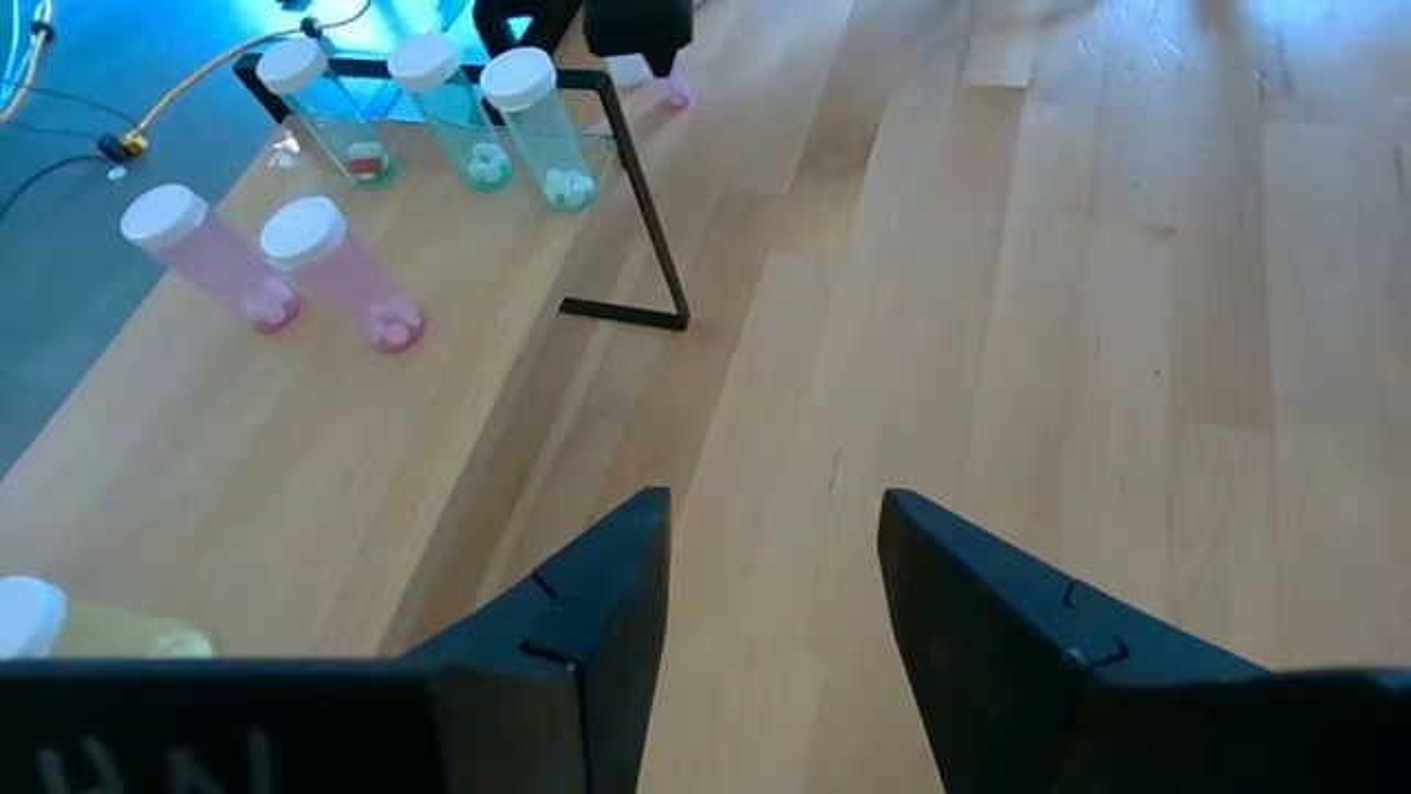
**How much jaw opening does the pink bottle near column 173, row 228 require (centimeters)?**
Around 2.4 cm.

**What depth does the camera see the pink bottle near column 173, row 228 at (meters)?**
Around 0.253 m.

